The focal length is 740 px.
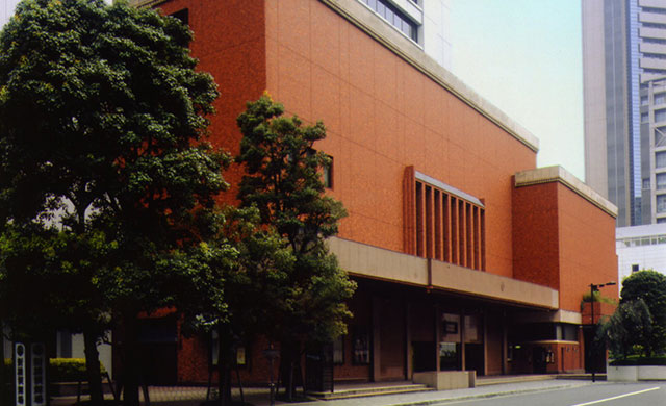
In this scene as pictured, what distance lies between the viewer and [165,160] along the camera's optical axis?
2167 centimetres

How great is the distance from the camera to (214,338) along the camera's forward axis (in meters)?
34.1

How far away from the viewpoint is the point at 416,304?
157ft

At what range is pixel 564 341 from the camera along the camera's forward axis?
6438 cm

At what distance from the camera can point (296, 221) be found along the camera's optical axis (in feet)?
88.0

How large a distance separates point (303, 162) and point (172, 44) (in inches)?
283

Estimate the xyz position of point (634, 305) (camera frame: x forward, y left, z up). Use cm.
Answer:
(6369, -2594, -883)

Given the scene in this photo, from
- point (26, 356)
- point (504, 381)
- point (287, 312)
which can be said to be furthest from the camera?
point (504, 381)

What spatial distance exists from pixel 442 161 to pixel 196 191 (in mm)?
31355

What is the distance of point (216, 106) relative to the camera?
35656mm

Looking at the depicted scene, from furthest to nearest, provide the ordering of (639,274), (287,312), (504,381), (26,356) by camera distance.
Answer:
(639,274) → (504,381) → (287,312) → (26,356)

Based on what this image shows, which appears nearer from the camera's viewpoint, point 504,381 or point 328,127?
point 328,127

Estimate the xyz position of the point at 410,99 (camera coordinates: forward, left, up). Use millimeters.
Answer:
(47375, -4967, 6633)

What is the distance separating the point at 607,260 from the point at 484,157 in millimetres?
28058

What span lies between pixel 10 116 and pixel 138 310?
21.9 feet

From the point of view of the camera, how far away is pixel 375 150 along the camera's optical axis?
4247 centimetres

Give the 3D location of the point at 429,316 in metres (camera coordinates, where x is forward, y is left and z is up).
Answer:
(49.06, -6.39, -7.56)

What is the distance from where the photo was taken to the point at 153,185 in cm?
2203

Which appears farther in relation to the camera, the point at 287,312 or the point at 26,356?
the point at 287,312

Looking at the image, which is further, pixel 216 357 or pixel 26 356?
pixel 216 357

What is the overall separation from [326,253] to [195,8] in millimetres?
16843

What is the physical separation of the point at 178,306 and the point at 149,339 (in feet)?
52.8

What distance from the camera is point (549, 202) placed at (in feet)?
216
